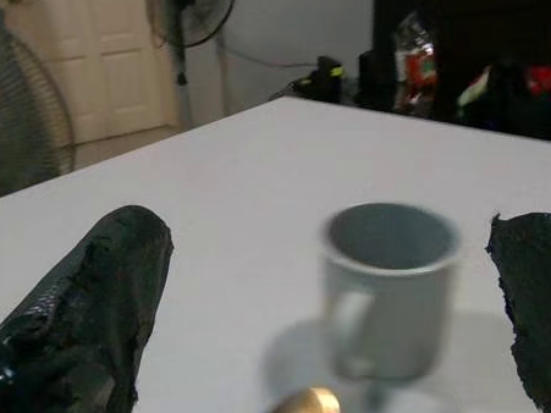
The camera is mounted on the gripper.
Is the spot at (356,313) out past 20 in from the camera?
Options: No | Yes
No
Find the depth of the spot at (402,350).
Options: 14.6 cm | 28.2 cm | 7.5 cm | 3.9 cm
28.2 cm
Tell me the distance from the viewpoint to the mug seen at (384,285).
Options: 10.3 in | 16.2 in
10.3 in
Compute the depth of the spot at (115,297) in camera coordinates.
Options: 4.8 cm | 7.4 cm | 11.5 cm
7.4 cm
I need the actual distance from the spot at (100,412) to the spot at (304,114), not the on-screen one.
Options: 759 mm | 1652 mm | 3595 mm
759 mm
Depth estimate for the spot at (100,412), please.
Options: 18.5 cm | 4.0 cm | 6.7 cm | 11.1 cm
6.7 cm
